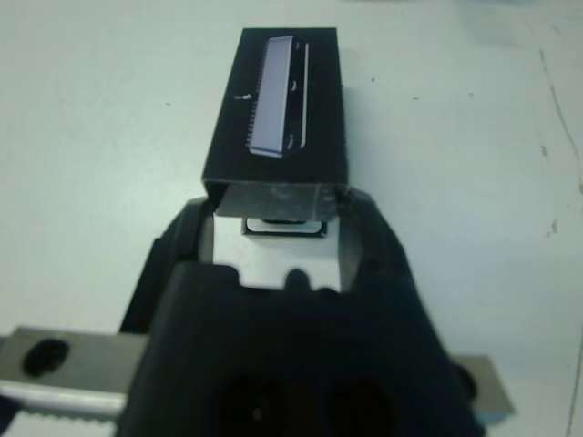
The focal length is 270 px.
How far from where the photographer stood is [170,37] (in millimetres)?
209

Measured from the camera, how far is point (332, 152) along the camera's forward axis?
0.100 metres

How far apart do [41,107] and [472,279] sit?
327 mm

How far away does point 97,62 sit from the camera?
0.211m

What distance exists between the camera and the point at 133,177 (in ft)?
0.620

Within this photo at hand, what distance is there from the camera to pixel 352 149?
0.178 m

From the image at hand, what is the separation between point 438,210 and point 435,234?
0.59 inches

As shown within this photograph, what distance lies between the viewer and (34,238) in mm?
187

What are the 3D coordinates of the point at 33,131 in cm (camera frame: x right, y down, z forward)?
(-18.7, -6.8, 20.4)

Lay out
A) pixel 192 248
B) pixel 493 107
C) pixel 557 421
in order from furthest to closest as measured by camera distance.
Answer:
1. pixel 493 107
2. pixel 557 421
3. pixel 192 248

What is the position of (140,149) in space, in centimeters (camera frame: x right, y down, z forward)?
(-9.7, -5.0, 19.2)

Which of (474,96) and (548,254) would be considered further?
(474,96)

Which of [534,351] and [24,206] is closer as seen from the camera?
[534,351]

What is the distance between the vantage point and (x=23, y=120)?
20.7 cm

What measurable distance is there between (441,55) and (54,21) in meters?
0.316

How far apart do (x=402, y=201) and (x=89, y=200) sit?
0.211 m

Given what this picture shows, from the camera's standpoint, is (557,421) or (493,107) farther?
(493,107)

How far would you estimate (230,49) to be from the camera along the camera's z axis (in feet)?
0.664

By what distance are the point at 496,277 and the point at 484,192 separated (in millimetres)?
51

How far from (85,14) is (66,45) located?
0.033m

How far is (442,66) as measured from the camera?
0.184m

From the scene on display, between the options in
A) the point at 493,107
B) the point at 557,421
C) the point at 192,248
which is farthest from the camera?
the point at 493,107

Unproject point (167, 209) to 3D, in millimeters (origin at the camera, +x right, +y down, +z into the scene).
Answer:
(-73, -6, 182)
